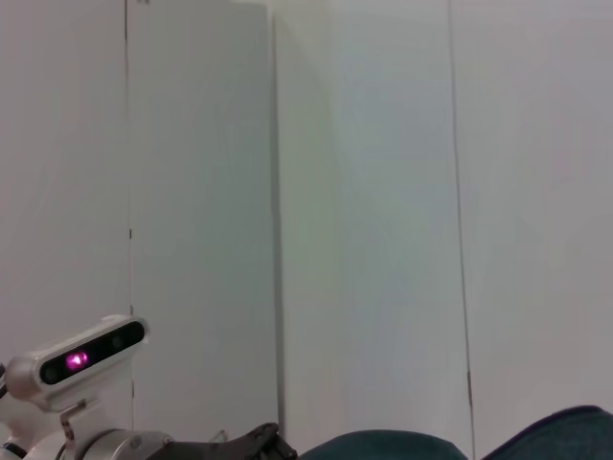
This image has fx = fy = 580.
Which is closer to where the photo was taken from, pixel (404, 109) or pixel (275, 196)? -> pixel (404, 109)
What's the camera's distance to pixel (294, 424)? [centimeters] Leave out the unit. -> 145.7
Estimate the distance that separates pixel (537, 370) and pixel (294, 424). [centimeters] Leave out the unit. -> 91.3
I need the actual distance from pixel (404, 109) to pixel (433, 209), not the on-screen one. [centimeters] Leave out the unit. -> 16.5
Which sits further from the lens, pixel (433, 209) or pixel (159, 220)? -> pixel (159, 220)
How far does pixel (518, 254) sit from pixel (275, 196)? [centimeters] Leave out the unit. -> 88.8
